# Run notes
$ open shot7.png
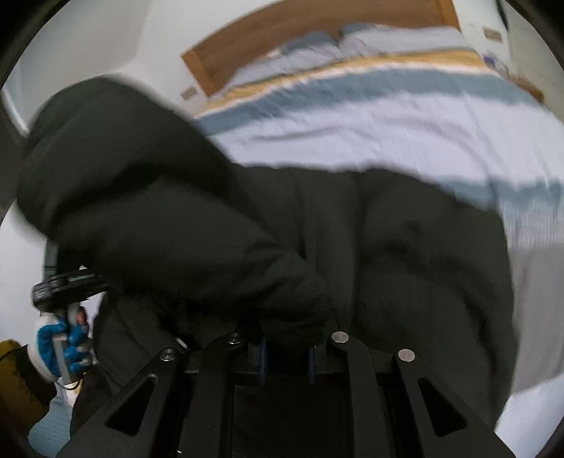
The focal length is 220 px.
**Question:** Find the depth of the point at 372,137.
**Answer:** Close to 31.0 centimeters.

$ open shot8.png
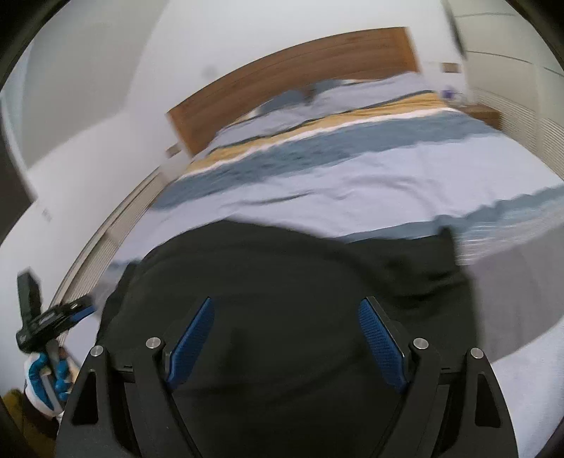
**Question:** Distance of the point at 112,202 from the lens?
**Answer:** Roughly 127.6 centimeters from the viewpoint.

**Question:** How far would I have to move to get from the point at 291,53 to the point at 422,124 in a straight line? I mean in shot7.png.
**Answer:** About 99.1 centimeters.

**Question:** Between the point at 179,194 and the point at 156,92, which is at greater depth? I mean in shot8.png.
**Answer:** The point at 156,92 is deeper.

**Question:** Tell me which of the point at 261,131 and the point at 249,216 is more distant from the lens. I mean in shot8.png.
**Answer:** The point at 261,131 is the more distant one.

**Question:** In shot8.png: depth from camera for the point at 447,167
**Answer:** It's 38.0 centimeters away.

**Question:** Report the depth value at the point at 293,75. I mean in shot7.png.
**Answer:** Looks like 82.6 centimeters.

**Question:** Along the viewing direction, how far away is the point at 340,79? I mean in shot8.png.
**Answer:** About 103.7 centimeters from the camera.

